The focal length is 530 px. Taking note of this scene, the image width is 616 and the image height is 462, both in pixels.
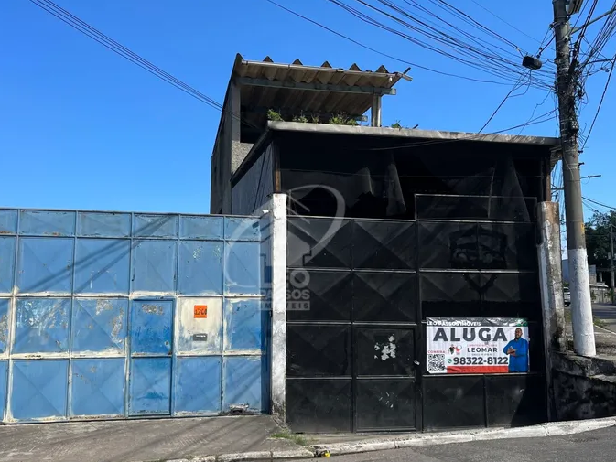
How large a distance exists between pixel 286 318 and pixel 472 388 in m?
3.97

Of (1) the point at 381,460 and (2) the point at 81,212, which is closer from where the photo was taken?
(1) the point at 381,460

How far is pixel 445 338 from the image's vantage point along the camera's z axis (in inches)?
414

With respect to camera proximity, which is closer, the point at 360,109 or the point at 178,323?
the point at 178,323

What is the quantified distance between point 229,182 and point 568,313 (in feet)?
36.8

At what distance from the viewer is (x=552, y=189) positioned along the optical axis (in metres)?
12.1

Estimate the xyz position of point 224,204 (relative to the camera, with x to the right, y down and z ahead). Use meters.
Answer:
(-2.65, -0.84, 16.88)

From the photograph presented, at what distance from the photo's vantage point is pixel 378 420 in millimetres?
9981

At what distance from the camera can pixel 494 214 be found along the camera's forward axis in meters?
11.3

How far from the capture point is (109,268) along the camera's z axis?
935cm

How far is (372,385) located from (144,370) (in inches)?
165

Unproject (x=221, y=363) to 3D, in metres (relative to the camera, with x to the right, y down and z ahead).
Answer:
(-1.55, 2.38, 9.47)

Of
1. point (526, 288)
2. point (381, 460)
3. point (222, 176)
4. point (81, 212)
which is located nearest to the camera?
point (381, 460)

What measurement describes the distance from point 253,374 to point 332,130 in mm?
4894

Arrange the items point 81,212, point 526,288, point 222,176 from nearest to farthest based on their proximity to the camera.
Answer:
1. point 81,212
2. point 526,288
3. point 222,176

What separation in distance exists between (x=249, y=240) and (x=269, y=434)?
3.53 m

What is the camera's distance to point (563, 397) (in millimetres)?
10438

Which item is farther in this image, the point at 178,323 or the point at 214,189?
the point at 214,189

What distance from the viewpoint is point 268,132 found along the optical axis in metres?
10.6

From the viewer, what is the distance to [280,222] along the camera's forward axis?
9.97m

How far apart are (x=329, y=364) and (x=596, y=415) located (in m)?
4.83

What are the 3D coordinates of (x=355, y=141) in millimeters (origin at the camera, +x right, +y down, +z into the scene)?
(960, -1820, 10976)

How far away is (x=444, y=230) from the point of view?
10.8 m
